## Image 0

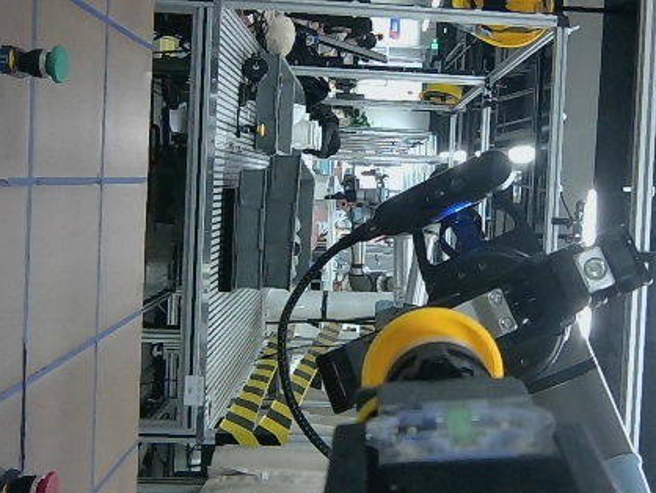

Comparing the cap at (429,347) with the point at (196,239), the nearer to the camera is the cap at (429,347).
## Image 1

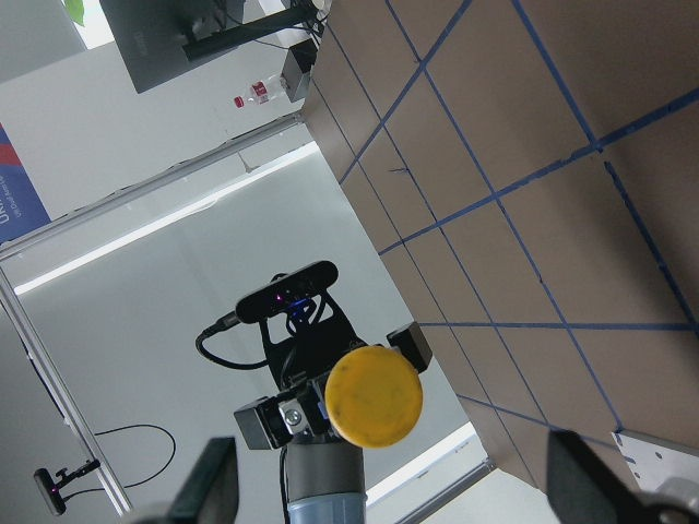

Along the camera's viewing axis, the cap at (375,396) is 0.6 ft out.
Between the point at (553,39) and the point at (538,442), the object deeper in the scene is the point at (538,442).
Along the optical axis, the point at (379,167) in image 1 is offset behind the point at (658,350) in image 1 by 1.7 ft.
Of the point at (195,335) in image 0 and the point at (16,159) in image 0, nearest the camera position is the point at (16,159) in image 0.
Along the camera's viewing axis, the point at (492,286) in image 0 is 1.1 ft out.
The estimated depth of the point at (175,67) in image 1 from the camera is 4.7 ft.
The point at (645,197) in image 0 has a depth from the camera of 4.4 ft.
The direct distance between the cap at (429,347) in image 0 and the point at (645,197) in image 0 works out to 4.2 ft.
